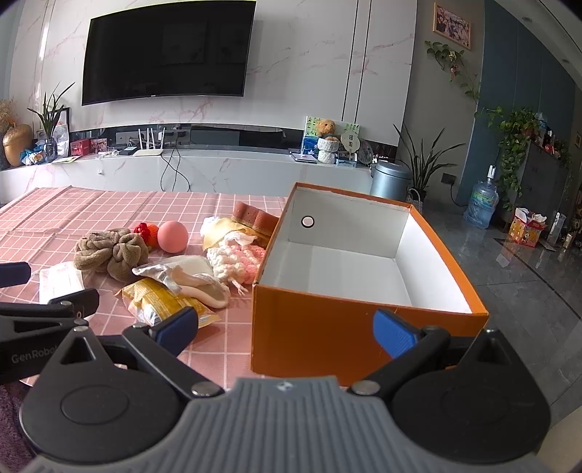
Does the camera see the spot at pixel (84, 68) at a greater distance than the spot at pixel (405, 65)? No.
Depth comparison between the spot at pixel (130, 362) and the spot at pixel (174, 72): which is farther? Tell me briefly. My answer is the spot at pixel (174, 72).
Is the spot at pixel (164, 28) nearer than 10 feet to the camera or not? Yes.
